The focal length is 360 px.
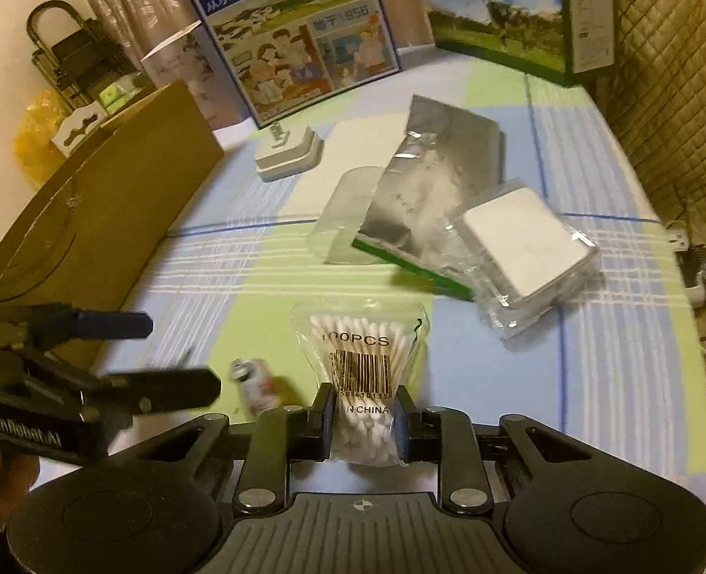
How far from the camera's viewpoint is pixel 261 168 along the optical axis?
0.352 metres

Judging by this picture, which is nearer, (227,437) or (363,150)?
(227,437)

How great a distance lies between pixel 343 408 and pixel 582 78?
1.480 feet

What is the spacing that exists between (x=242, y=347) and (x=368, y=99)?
1.142ft

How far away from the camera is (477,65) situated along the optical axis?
411 millimetres

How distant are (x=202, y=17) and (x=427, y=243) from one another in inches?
16.06

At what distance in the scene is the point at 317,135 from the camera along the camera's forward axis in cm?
36.9

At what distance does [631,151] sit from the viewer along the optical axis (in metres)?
0.455

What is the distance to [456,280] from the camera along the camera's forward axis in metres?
0.194

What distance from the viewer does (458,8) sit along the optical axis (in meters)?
0.384

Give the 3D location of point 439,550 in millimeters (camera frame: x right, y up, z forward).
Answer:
(13, -39, 42)

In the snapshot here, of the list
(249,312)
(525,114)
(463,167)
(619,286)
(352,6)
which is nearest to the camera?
(619,286)

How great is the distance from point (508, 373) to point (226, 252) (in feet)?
0.821

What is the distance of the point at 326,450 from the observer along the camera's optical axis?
0.092 metres

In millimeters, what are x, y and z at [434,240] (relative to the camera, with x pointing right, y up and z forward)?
(45, 26, 197)

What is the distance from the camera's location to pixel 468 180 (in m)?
0.213

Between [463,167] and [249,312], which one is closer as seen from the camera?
[463,167]
